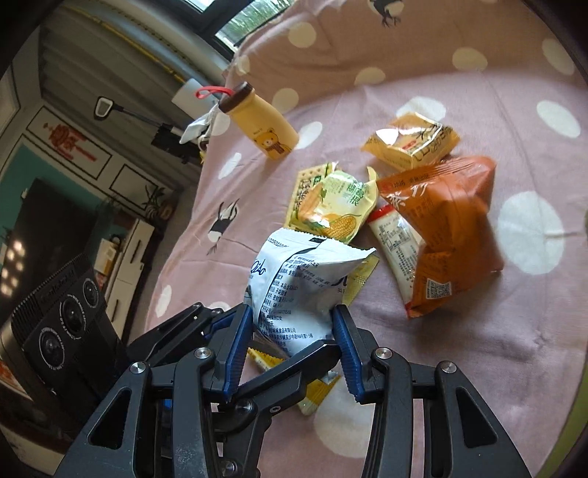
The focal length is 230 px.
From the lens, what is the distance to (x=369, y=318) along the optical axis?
0.161 m

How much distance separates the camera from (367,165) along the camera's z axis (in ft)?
0.755

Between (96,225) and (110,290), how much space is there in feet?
2.060

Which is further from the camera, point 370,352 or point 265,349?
point 265,349

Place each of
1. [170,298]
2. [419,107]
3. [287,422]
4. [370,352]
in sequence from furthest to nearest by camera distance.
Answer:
[170,298]
[419,107]
[287,422]
[370,352]

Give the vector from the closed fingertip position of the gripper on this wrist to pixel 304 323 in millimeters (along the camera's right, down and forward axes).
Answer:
(5, -2, -24)

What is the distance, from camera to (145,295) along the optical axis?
169.7 centimetres

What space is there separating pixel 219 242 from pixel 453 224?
1.029 ft

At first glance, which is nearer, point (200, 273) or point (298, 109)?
point (200, 273)

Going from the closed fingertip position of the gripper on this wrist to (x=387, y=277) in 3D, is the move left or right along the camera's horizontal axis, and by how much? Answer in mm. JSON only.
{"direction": "right", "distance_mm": 74}

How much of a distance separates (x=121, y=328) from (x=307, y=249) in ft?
7.210

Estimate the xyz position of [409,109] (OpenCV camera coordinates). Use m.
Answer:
(0.151, -0.182, 0.220)

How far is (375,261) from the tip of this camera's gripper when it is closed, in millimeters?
90

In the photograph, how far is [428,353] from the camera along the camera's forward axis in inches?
4.75

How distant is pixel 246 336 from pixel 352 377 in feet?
0.170

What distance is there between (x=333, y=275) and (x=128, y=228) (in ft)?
7.554

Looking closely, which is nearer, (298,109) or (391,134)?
(391,134)

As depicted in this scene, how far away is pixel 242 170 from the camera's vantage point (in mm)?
407

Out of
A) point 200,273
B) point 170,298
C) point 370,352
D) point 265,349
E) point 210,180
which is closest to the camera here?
point 370,352

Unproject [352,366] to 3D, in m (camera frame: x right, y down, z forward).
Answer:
(0.023, 0.043, 0.076)

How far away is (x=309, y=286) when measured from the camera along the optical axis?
106mm

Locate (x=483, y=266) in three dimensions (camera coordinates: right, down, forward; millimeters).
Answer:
(106, 8, 93)

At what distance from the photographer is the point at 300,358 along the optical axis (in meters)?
0.087

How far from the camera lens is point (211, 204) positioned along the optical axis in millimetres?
416

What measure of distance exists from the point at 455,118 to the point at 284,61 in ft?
1.292

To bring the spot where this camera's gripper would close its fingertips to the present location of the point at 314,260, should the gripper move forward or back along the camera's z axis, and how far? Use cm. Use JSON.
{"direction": "back", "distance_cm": 2.4}

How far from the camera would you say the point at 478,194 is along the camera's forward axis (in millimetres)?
80
